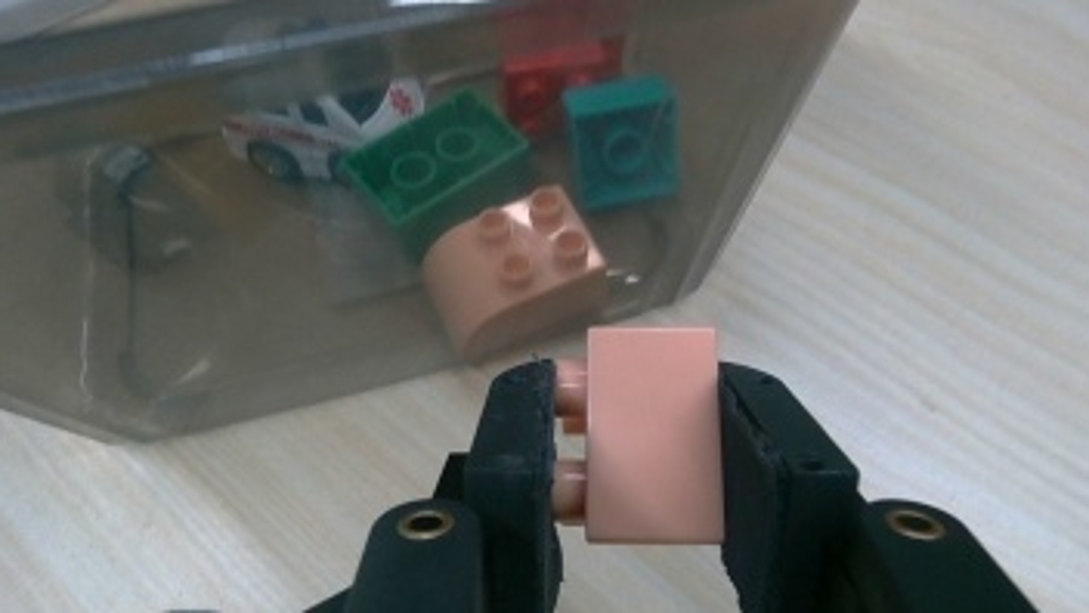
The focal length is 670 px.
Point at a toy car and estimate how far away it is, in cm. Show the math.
Position in the image: (295, 137)
Edges: (238, 156), (407, 119)
Size in the image = sqrt((407 - 238)^2 + (156 - 119)^2) = 173 px
True size: about 2.5 cm
Distance from the camera = focal length * true size / size in the image = 670 * 2.5 / 173 = 9.7 cm
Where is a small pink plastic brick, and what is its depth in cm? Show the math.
Position in the image: (515, 270)
Edges: (438, 305), (592, 240)
Size in the image = sqrt((592 - 438)^2 + (305 - 240)^2) = 167 px
True size: about 4.0 cm
Distance from the camera = focal length * true size / size in the image = 670 * 4.0 / 167 = 16.0 cm
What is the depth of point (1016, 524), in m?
0.18
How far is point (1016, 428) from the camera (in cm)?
19.4
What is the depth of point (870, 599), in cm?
6.5
